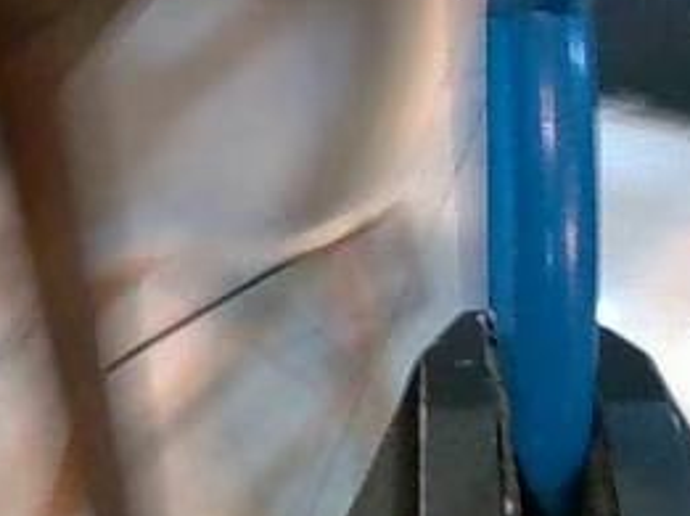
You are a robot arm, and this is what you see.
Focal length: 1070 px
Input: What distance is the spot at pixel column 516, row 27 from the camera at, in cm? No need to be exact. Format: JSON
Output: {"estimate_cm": 9}
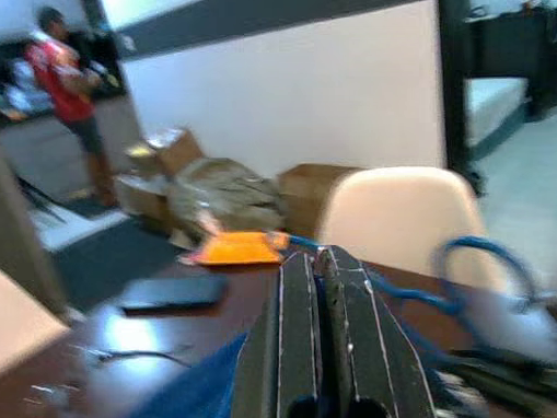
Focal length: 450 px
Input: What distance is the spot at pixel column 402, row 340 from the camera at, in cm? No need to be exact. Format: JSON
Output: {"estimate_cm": 8}
